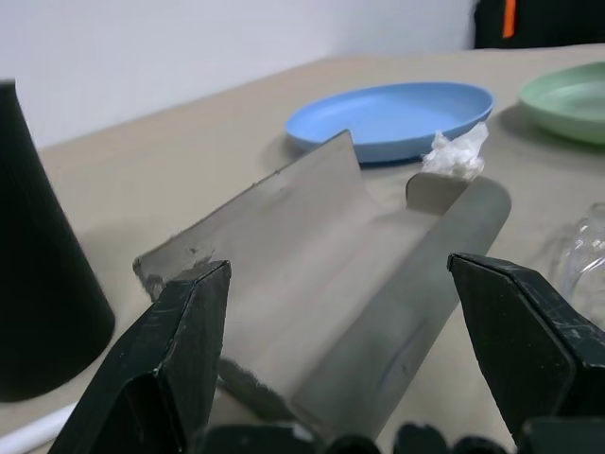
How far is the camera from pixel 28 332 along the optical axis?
0.154 metres

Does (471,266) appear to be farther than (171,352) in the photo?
Yes

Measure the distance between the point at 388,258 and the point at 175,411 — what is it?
155 mm

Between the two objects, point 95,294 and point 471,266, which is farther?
point 95,294

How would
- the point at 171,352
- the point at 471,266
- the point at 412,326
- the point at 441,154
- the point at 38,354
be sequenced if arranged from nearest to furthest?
the point at 171,352 < the point at 471,266 < the point at 412,326 < the point at 38,354 < the point at 441,154

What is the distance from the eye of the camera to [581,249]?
179 mm

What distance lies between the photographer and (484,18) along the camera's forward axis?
0.987 m

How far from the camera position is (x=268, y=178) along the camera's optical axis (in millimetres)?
177

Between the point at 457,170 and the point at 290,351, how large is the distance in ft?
0.484

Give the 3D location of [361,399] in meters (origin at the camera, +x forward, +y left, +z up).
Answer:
(0.108, -0.017, -0.050)

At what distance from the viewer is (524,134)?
30.1 cm

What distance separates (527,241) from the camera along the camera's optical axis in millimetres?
195

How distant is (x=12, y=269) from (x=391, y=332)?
14.5 cm

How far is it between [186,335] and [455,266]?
0.240 feet

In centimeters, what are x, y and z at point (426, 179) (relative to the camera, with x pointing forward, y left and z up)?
(20.7, -6.9, 2.7)

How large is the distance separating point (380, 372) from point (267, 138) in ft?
1.095

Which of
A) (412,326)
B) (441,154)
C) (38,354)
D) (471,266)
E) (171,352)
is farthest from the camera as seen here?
(441,154)

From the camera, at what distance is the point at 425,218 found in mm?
217

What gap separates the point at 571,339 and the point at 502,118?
1.088 feet

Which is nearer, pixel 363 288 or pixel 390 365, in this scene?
pixel 390 365

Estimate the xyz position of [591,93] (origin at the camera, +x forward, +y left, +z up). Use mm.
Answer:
(347, -273, 128)

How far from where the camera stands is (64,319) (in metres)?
0.164

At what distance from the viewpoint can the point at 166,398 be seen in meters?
0.060
